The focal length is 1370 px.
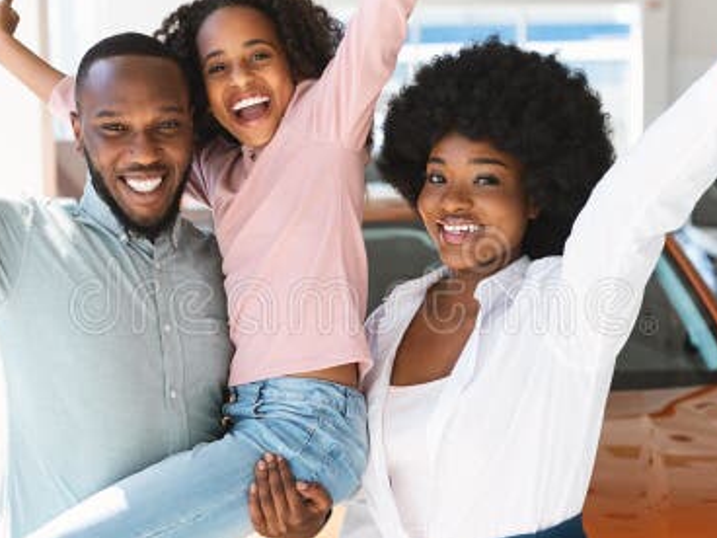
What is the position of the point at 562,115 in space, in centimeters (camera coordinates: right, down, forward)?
(29, -22, 195)

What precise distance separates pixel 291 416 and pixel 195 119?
0.67 m

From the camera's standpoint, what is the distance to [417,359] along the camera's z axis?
1.96m

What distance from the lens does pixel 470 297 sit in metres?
1.96

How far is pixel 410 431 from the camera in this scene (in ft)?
6.11

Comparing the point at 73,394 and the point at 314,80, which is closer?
the point at 73,394

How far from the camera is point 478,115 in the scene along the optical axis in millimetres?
1958

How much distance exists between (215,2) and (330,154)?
15.7 inches

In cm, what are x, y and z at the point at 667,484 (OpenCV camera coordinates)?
(62, 43, 273)

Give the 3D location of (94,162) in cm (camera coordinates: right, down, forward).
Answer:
(-35, -14, 184)

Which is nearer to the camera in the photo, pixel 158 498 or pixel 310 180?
pixel 158 498

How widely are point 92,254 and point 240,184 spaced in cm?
46

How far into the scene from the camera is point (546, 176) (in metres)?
1.94

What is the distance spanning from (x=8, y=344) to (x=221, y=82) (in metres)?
0.67

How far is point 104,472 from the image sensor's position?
1.78m

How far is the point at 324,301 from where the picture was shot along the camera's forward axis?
2.01 metres

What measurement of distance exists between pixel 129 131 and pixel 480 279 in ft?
1.76

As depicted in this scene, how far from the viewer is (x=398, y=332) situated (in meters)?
2.03

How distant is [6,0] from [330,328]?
3.05ft

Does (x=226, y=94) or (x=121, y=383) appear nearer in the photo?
(x=121, y=383)

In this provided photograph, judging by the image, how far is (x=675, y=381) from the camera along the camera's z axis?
11.4 feet
